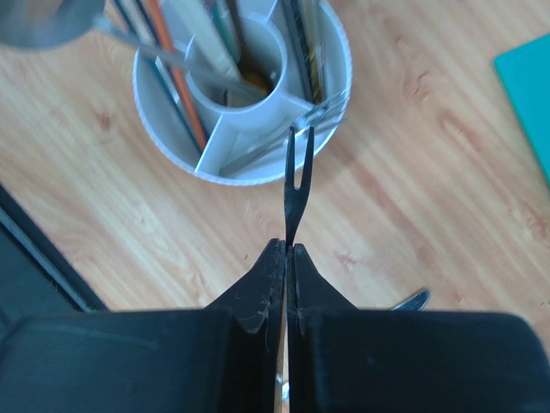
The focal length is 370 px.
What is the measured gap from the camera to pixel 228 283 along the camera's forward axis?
35.5 centimetres

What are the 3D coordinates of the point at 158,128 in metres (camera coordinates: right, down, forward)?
(-0.082, -0.056, 0.267)

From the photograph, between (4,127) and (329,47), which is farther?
(4,127)

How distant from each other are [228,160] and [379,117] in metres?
0.153

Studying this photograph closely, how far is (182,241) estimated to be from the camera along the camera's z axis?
14.03 inches

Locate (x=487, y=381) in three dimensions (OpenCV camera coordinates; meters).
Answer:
(0.018, 0.014, 0.030)

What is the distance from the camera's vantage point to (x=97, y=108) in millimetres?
358

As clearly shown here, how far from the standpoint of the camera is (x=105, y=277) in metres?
0.363

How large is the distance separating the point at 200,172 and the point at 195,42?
83mm

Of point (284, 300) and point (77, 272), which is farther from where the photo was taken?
point (77, 272)

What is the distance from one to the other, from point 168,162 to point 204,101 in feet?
0.418

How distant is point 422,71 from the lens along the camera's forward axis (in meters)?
0.336

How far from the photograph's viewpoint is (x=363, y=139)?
0.342 m

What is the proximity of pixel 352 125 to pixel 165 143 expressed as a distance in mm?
172

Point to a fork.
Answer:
[297,204]

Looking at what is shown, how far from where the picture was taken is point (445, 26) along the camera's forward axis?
334 millimetres

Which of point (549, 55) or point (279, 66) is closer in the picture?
point (279, 66)

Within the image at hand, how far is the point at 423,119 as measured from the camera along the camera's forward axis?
0.338m
